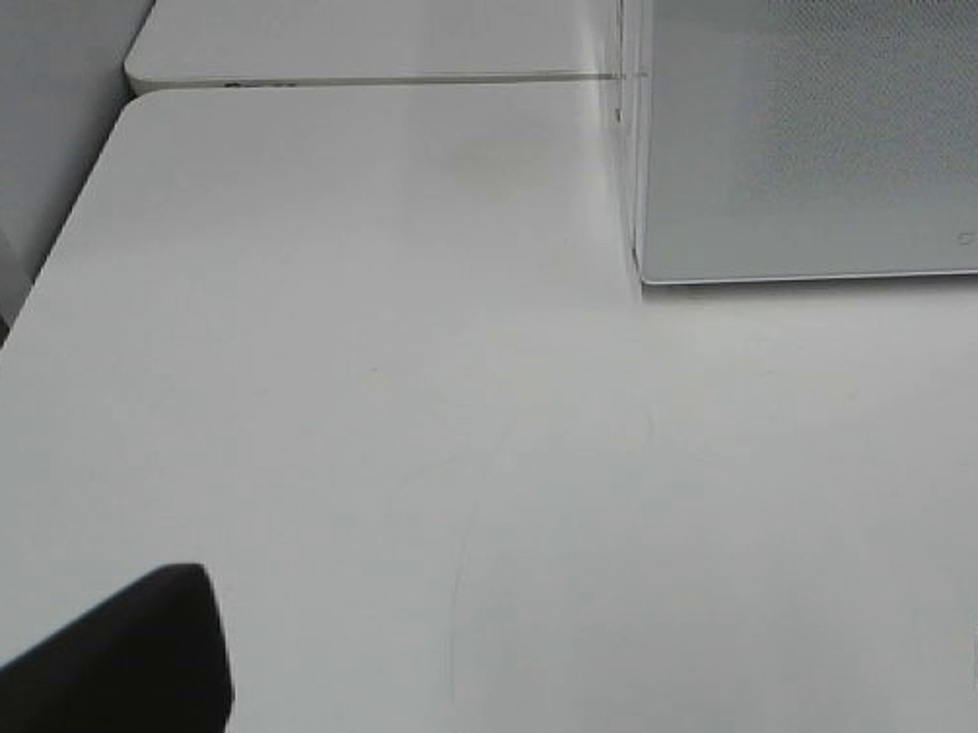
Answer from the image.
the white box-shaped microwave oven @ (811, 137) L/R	Right.
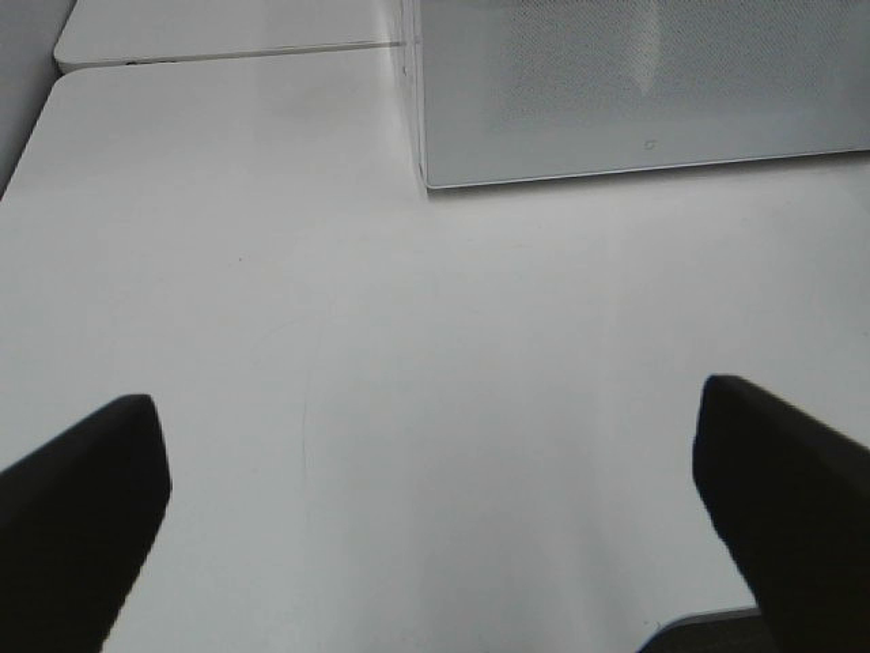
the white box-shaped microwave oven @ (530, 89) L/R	Right.
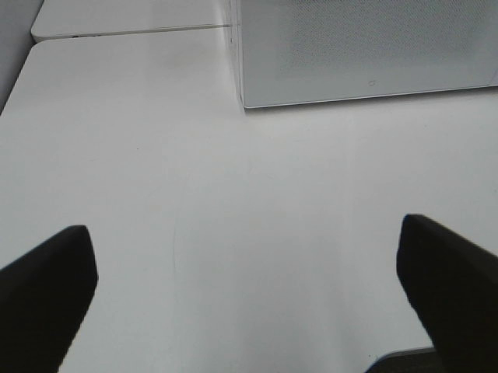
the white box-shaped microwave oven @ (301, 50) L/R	Right.
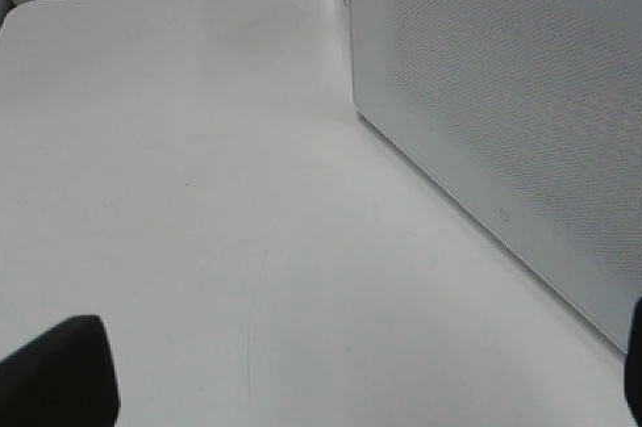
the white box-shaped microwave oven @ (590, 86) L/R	Right.
